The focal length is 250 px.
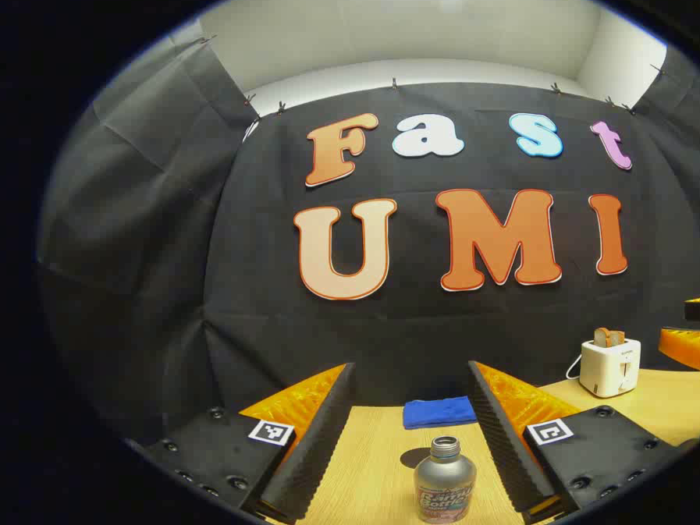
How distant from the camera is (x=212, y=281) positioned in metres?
0.735

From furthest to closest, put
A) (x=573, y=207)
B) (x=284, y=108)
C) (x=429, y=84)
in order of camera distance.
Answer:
(x=284, y=108) → (x=429, y=84) → (x=573, y=207)

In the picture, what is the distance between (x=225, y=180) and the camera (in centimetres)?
84.5

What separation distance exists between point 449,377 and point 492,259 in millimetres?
365

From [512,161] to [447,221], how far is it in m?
0.311

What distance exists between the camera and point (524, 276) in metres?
0.512

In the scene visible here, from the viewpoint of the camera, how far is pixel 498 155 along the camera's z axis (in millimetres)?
565

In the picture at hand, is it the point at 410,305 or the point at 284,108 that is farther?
the point at 284,108

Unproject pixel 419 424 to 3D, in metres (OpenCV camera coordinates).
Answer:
(0.130, 0.416, 0.435)

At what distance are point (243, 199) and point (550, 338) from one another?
107.1cm

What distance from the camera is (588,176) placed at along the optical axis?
1.560 feet

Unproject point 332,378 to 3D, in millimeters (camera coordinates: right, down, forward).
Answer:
(-13, 73, 126)

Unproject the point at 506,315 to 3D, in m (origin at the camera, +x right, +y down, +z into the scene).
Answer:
(0.381, 0.155, 0.519)

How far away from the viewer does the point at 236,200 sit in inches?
30.89

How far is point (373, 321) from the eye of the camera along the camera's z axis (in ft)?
1.944

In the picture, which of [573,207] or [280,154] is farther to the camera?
[280,154]

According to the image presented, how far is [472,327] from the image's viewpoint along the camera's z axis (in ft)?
1.764

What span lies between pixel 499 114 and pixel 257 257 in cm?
94.0

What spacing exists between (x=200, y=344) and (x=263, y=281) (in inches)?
13.87

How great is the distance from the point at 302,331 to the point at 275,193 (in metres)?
0.479

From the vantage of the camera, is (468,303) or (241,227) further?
(241,227)

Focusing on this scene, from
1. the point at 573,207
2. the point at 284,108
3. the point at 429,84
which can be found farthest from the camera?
the point at 284,108

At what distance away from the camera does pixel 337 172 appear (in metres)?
0.706
